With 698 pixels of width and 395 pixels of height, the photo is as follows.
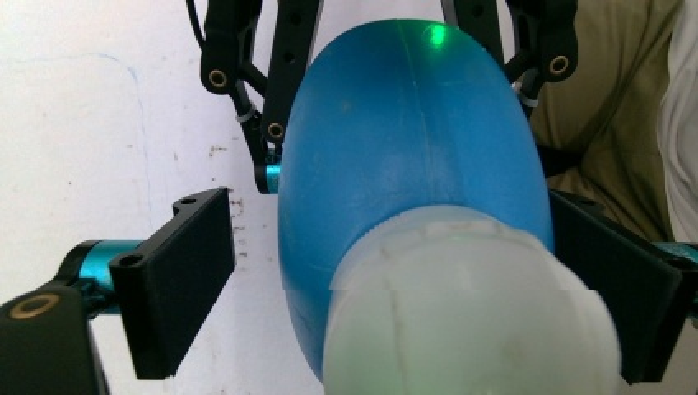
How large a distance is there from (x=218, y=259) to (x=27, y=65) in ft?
1.069

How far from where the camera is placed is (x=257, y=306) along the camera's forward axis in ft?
0.973

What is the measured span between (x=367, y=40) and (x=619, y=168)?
427 millimetres

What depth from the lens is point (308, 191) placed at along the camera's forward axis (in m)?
0.073

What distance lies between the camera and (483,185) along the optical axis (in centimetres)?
6.8

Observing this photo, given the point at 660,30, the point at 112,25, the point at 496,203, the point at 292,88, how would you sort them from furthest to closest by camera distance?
1. the point at 660,30
2. the point at 112,25
3. the point at 292,88
4. the point at 496,203

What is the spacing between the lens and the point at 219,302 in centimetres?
29.6

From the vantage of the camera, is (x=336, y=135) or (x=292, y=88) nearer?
(x=336, y=135)

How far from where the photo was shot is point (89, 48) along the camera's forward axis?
0.940 feet

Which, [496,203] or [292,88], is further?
[292,88]

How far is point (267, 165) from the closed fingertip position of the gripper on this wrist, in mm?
42

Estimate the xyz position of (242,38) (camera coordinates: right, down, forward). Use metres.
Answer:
(-0.031, -0.046, 0.103)

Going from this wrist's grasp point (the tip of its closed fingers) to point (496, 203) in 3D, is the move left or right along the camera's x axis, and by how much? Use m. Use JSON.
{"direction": "right", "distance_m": 0.018}

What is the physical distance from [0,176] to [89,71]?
11.7 cm

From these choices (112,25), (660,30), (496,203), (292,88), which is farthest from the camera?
(660,30)

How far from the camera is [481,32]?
109 mm

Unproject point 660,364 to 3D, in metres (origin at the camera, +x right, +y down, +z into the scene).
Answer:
(0.056, 0.030, 0.064)

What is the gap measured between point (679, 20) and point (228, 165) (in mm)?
457

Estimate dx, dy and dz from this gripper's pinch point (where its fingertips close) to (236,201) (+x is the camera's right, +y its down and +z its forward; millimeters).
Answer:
(-102, -4, 178)

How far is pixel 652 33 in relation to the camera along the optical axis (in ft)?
1.192

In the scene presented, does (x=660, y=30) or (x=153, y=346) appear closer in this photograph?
(x=153, y=346)

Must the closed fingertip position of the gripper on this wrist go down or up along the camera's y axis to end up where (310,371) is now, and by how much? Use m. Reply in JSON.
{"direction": "down", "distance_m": 0.138}

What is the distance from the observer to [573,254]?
0.266 ft

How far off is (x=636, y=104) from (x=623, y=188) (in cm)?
8.9

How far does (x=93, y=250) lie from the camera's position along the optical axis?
72 mm

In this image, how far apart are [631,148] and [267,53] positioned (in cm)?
37.5

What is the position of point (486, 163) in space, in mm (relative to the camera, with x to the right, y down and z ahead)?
(27, -7, 69)
